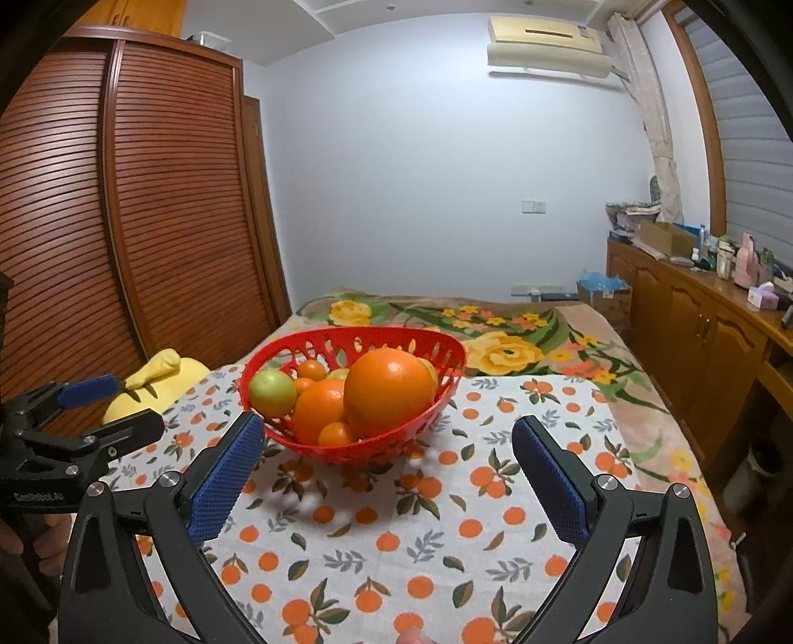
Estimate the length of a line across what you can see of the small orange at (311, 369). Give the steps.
Actual size: about 4.0 cm
Opposite edges: (297, 367), (327, 372)
Apparent size = sqrt((327 - 297)^2 + (372 - 367)^2) = 30 px
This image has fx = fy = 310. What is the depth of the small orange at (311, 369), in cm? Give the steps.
Distance = focal length * actual size / apparent size = 310 * 4.0 / 30 = 41.3 cm
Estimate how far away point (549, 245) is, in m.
1.90
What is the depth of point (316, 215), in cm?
221.4
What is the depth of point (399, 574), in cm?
18.6
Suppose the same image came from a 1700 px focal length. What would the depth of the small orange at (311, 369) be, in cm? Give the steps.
Distance = focal length * actual size / apparent size = 1700 * 4.0 / 30 = 226.7 cm
